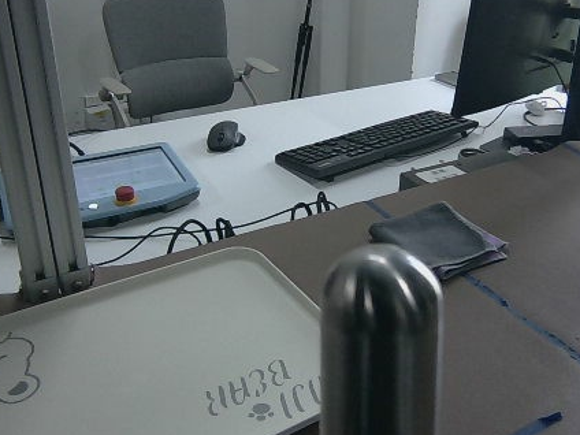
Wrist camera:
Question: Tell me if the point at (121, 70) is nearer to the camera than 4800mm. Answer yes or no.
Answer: yes

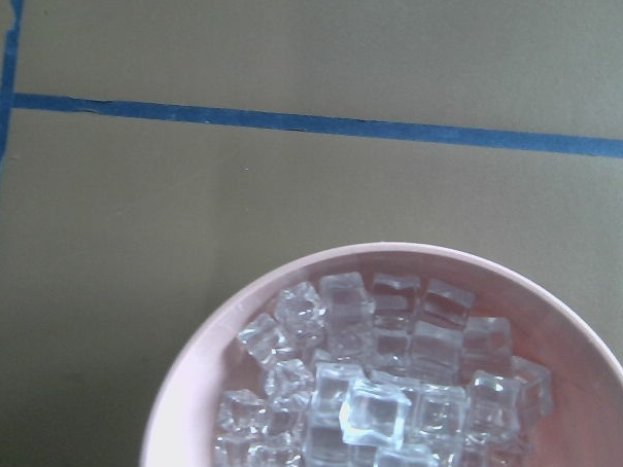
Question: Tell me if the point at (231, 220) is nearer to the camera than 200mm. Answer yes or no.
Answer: no

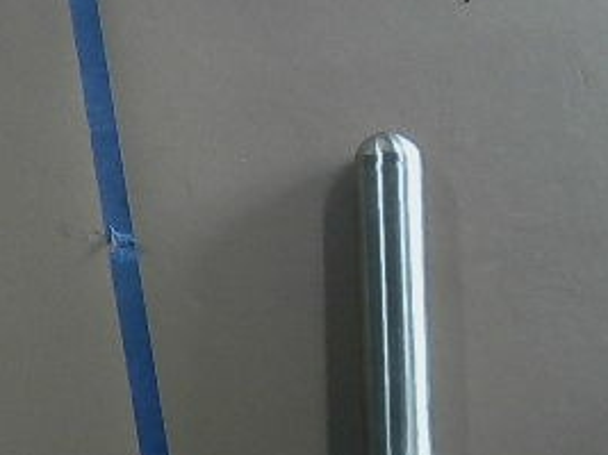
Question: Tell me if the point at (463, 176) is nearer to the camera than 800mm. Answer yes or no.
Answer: yes

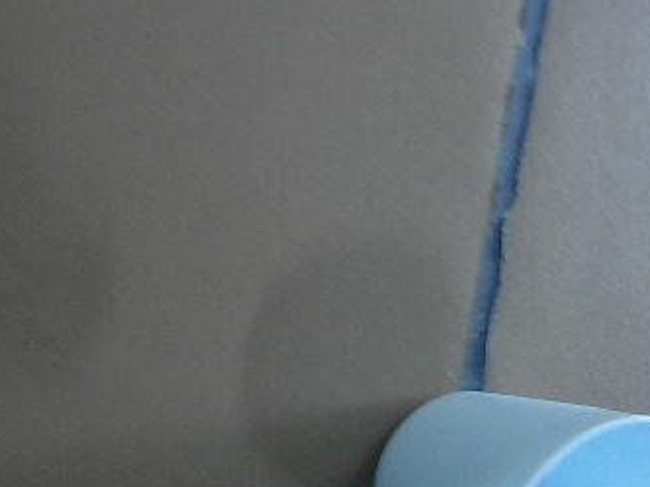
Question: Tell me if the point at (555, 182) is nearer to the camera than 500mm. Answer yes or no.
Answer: yes

